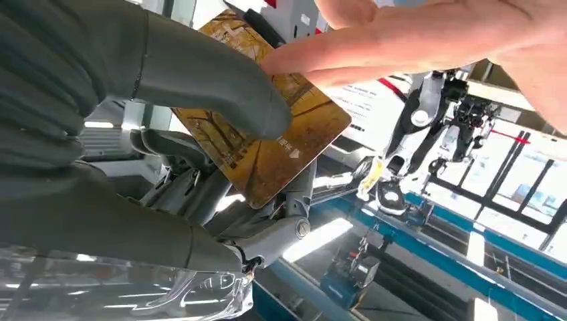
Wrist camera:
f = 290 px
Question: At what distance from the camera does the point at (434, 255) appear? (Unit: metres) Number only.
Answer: 3.83

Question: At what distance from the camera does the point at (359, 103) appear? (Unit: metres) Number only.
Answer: 7.41

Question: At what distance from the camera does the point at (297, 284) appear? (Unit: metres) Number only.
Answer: 2.36

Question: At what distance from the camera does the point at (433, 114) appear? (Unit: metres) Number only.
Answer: 1.46

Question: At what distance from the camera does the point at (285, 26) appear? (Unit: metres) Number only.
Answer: 1.12

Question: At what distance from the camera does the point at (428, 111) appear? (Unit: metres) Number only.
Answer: 1.47

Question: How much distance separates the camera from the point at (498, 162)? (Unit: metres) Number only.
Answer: 6.33

